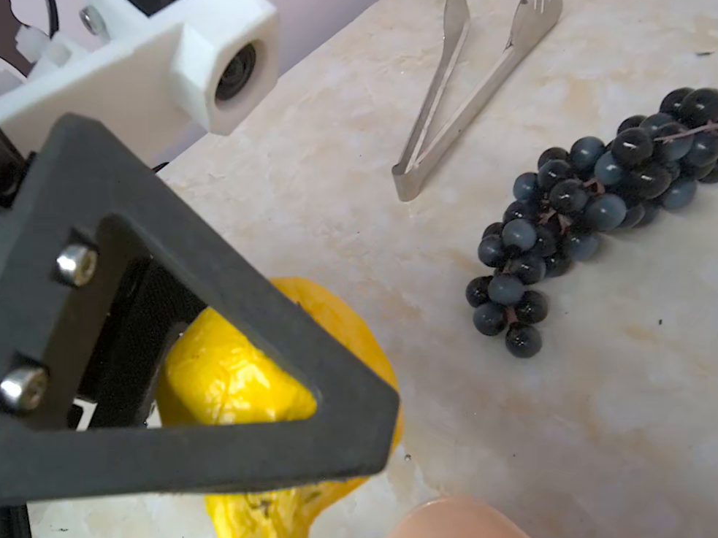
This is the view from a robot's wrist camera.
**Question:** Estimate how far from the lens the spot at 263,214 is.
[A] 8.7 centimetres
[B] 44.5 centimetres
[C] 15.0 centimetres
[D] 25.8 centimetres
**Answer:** [B]

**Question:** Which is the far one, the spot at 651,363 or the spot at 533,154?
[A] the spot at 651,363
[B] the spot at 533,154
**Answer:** [B]

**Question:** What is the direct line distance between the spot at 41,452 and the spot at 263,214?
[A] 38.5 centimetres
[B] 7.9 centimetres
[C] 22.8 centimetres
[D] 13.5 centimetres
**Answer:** [A]

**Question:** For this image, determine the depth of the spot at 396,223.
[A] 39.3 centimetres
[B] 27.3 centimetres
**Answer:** [A]

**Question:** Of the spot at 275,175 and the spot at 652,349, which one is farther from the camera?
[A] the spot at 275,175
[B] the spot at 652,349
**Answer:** [A]

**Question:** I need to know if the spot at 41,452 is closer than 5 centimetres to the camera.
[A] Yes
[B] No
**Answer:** [B]

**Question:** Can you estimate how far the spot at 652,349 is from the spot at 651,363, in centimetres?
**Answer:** 0.8 centimetres

